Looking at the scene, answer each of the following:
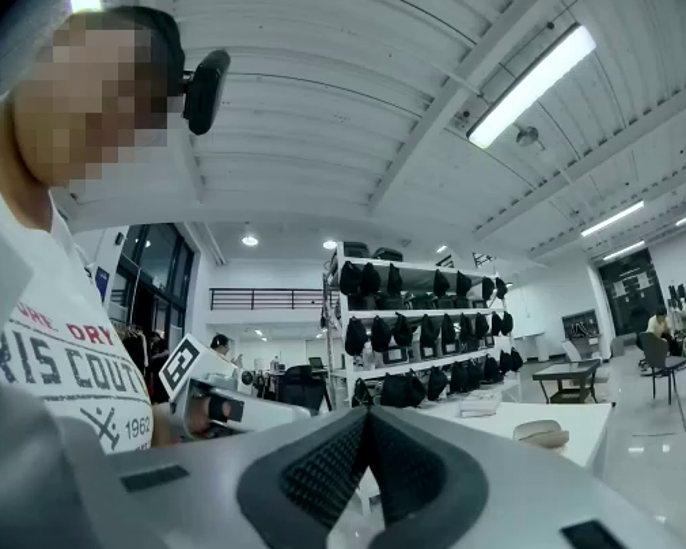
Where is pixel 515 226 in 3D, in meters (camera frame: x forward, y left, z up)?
(2.744, -2.859, 0.916)

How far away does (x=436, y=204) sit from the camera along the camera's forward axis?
8.106 feet

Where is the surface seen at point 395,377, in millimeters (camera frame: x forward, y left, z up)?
(1222, -342, -681)

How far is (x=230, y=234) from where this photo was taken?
18.339 ft

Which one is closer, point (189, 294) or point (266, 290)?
point (189, 294)

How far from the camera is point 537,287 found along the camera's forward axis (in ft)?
11.717

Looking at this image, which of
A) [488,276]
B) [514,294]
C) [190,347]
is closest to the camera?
[190,347]

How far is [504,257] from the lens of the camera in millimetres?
3193

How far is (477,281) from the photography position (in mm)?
2091

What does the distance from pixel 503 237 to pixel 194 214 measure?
14.893ft

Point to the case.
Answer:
(539, 434)

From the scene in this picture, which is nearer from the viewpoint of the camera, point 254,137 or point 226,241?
point 254,137

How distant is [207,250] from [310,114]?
19.501 ft

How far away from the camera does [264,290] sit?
6.529m

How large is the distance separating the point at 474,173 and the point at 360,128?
4.493ft

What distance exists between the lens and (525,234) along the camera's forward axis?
2.915 metres

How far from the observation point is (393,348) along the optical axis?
4.947 ft

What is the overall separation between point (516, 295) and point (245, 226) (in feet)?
23.880
